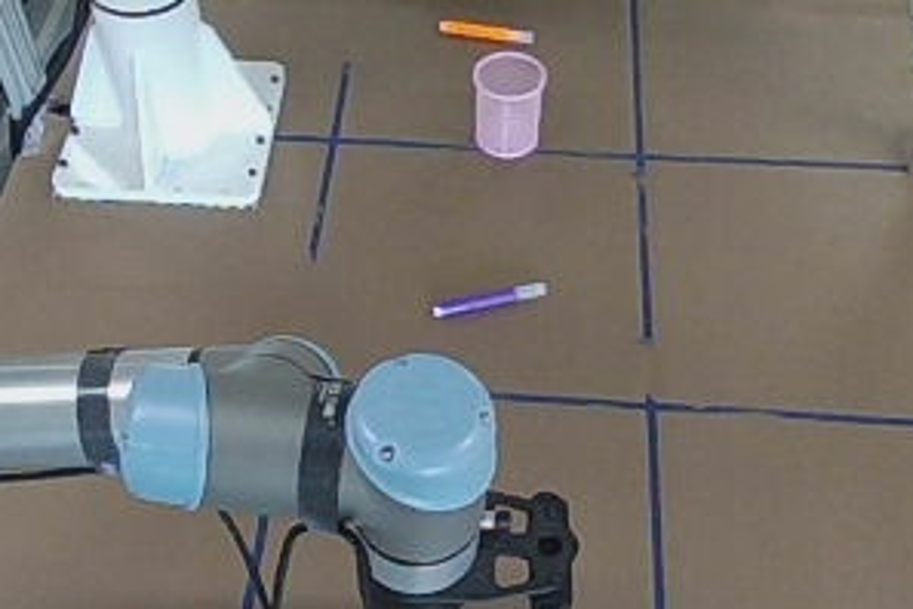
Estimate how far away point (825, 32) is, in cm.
162.7
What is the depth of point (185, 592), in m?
1.113
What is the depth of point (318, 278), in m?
1.347
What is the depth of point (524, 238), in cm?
138.6
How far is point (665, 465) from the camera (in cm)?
119.5
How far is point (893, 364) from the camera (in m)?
1.275
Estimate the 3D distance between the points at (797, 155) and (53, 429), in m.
1.095
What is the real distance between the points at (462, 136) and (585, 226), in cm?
21.9
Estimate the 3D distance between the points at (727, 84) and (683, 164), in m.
0.180
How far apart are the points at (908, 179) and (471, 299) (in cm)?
59.7
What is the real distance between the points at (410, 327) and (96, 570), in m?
0.437
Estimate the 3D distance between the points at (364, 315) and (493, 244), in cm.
18.9
